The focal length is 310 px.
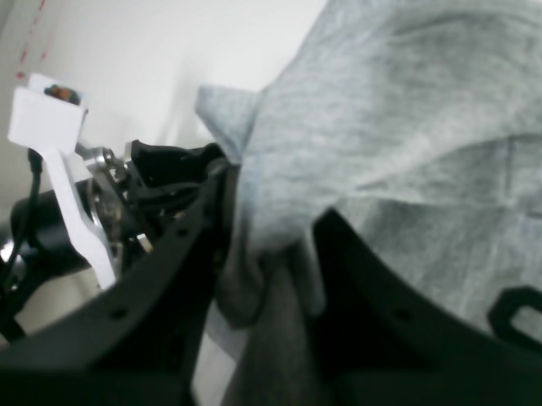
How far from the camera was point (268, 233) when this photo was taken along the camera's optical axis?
9.2cm

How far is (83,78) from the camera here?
399mm

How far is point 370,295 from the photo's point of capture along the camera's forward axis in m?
0.06

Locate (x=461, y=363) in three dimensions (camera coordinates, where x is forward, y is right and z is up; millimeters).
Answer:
(47, 29, -24)

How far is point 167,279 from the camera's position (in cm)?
6.6

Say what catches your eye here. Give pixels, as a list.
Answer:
- shirt [409,124]

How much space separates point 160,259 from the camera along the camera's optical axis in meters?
0.07

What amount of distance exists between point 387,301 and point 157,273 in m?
0.05

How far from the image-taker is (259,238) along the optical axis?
9.2 cm

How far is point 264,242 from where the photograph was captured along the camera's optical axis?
0.09 metres

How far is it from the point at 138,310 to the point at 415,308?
0.174 feet

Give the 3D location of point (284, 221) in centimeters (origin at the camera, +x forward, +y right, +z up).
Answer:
(9.2, 0.4, -0.5)

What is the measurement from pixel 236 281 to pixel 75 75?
1.477 feet

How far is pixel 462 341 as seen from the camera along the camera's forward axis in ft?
0.17

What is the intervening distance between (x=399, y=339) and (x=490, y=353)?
0.01 m
